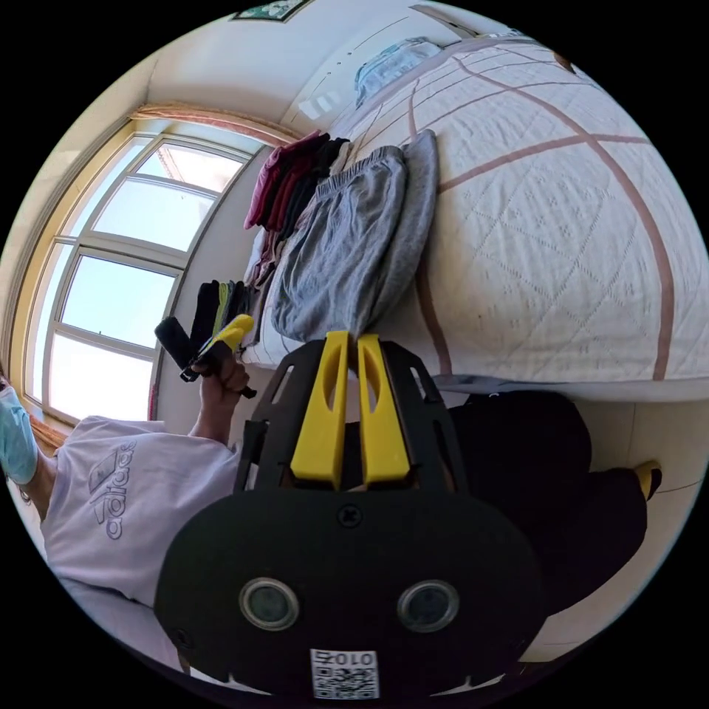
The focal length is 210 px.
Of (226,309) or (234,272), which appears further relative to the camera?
(234,272)

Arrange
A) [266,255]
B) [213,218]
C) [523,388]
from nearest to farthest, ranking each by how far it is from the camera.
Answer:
1. [523,388]
2. [266,255]
3. [213,218]

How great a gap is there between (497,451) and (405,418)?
16.4 cm

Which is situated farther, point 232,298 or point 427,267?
point 232,298

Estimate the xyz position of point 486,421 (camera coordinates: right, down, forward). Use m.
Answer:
(0.136, 0.060, 0.183)

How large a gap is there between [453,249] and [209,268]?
1705 millimetres

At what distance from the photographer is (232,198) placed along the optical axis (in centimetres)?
124.0

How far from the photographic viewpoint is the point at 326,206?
0.296m

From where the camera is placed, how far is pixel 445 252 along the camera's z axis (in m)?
0.147

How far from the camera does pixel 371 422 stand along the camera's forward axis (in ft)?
0.246

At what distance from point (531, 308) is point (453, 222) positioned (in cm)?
9.4

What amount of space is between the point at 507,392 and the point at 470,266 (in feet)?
0.435

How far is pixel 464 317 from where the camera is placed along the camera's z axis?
14.8 cm

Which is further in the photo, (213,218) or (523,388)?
(213,218)

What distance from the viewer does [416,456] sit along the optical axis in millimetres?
64

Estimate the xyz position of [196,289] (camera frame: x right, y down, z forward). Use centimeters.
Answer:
(-116.2, -53.6, 120.2)

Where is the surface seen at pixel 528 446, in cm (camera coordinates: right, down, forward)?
(16.4, 7.8, 14.5)

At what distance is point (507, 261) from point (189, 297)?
1734 millimetres

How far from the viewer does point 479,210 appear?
0.118 metres

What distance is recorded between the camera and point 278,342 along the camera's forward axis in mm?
509

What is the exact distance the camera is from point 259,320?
2.236ft

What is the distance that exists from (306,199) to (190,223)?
1.621 metres

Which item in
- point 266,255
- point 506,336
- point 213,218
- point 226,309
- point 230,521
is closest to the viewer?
point 230,521
